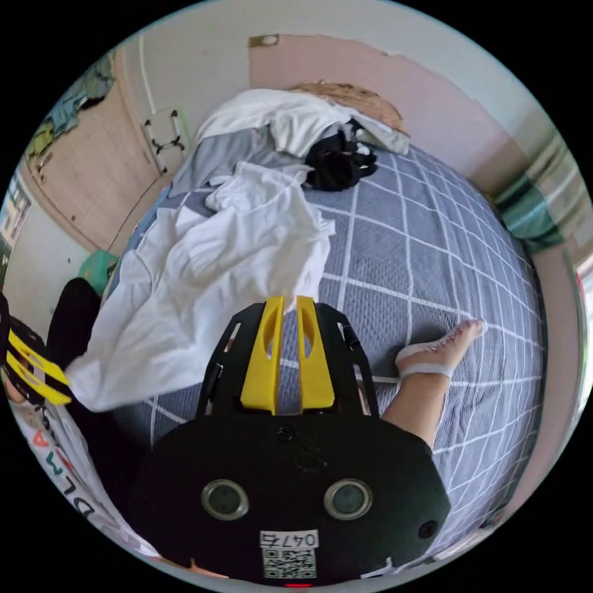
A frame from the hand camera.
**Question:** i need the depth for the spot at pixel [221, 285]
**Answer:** Approx. 314 millimetres.

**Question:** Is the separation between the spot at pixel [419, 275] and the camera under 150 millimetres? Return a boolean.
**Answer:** False

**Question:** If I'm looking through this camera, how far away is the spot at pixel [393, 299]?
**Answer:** Approx. 341 millimetres.

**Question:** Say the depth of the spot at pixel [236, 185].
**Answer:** Approx. 401 millimetres.

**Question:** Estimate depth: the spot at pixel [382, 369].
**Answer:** Approx. 302 millimetres.

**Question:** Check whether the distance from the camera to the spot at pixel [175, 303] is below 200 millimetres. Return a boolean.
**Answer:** False

